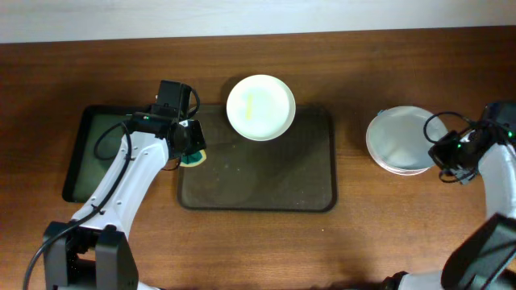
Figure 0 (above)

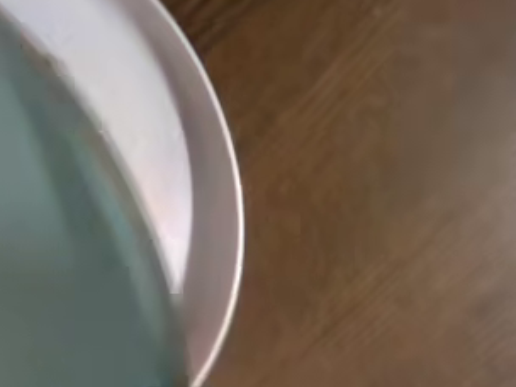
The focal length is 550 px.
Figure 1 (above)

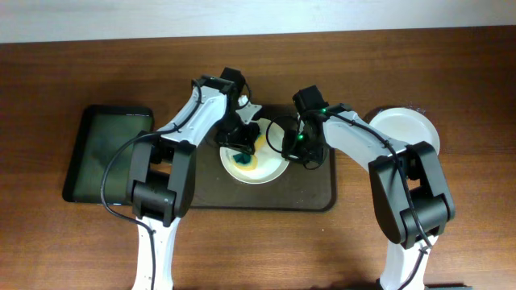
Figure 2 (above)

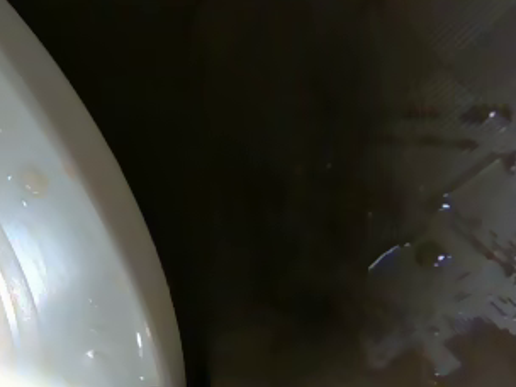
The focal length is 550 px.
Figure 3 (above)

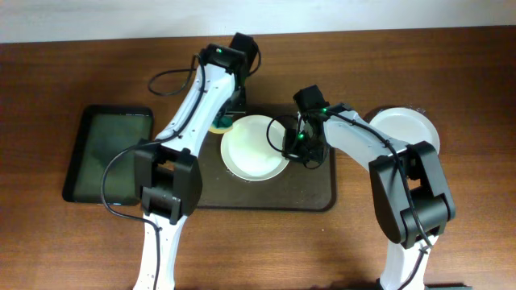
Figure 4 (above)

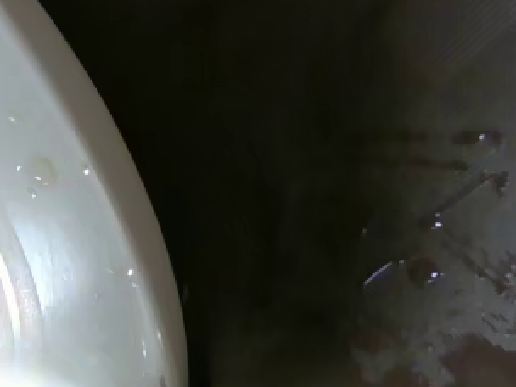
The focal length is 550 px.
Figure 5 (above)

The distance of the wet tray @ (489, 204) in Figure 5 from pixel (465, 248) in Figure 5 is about 0.7 centimeters.
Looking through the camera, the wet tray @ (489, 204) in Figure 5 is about 7.1 centimeters away.
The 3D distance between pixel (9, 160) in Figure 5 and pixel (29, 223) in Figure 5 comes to 1.1 centimeters.
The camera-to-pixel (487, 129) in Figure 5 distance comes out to 6.8 centimeters.
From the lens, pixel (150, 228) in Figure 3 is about 8.3 centimeters away.
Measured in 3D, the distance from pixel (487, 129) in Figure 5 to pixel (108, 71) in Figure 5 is 4.9 centimeters.
